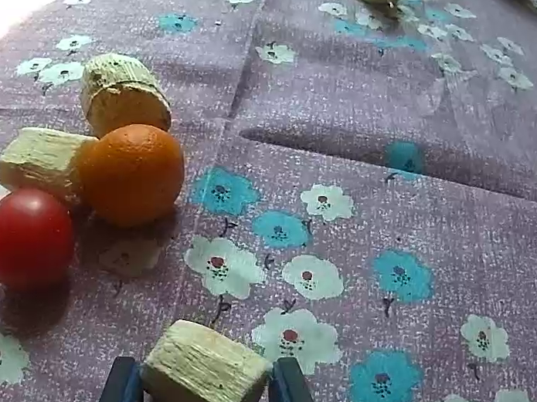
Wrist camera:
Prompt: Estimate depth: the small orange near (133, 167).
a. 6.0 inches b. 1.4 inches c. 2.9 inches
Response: a

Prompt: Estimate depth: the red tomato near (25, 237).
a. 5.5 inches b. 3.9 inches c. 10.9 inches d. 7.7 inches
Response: a

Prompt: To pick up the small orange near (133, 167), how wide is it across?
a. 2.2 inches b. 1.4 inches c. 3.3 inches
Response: b

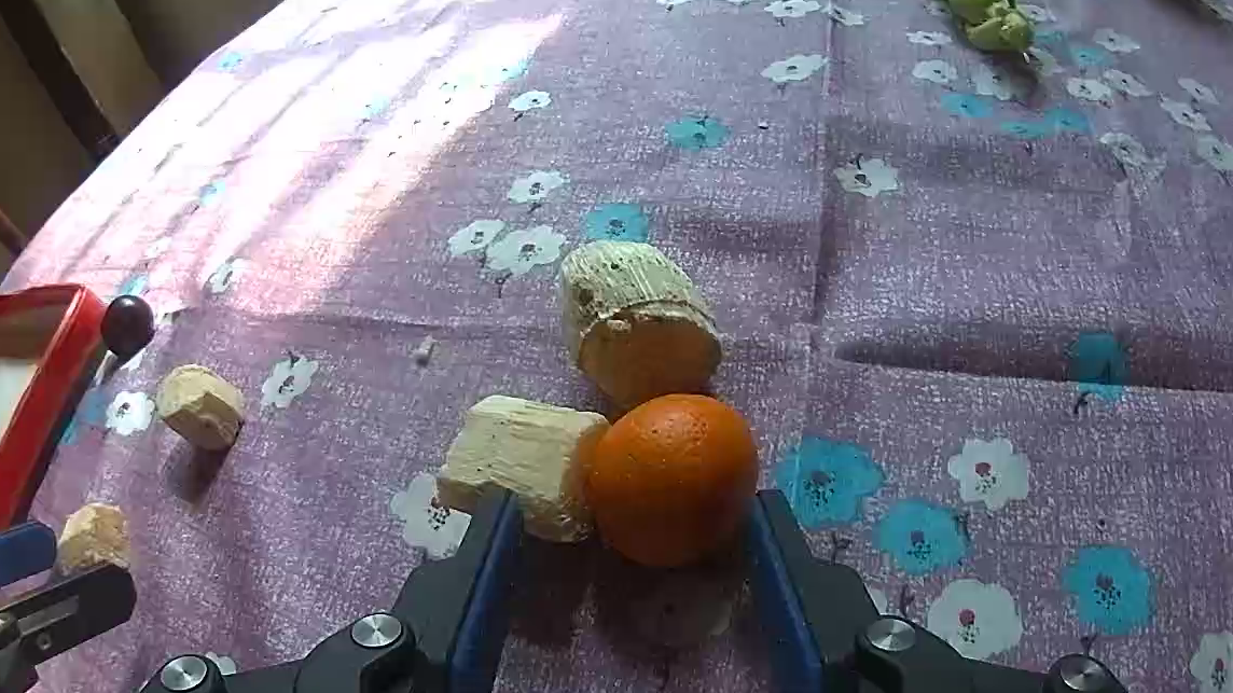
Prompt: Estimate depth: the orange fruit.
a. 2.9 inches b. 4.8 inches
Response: b

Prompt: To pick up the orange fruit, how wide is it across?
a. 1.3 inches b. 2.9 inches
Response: a

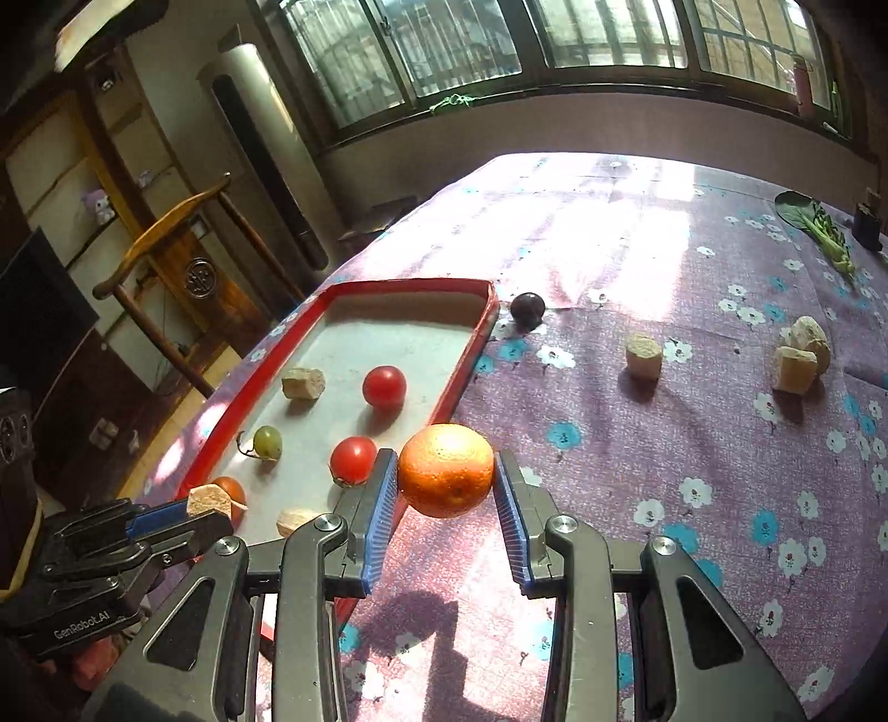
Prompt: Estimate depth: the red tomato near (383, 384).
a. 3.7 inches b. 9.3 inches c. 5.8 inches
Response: b

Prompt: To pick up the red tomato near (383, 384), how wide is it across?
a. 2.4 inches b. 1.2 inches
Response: b

